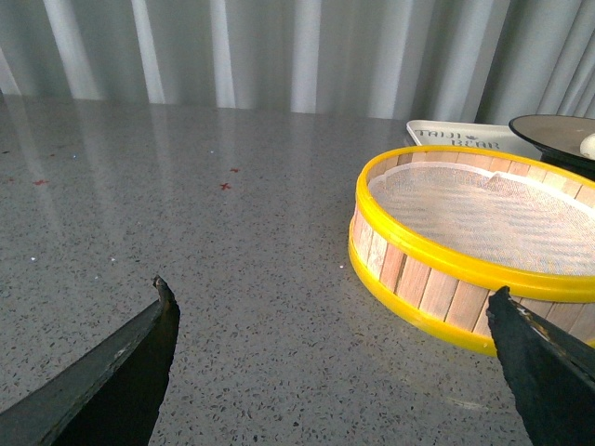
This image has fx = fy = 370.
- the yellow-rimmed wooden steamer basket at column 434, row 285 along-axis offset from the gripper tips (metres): 0.109
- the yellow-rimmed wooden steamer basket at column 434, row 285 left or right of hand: right
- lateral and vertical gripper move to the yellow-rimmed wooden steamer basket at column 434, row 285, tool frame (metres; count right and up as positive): (0.079, -0.080)
